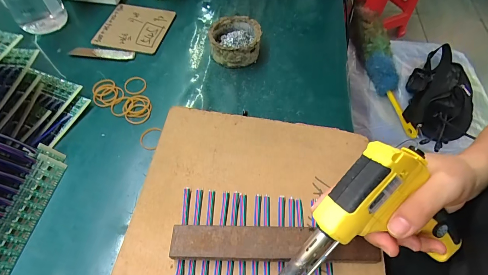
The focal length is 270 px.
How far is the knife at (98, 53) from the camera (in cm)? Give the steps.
Edges: (70, 50), (135, 56)
Actual size across the line of sight: about 10.5 cm
Size in pixels = sqrt((135 - 70)^2 + (56 - 50)^2) = 65 px
Depth = focal length * actual size / size in pixels = 270 * 10.5 / 65 = 43.6 cm
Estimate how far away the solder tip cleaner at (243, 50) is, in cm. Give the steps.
Edges: (208, 35), (262, 35)
Actual size across the line of sight: about 8.6 cm
Size in pixels = 262 - 208 = 54 px
Depth = focal length * actual size / size in pixels = 270 * 8.6 / 54 = 43.0 cm
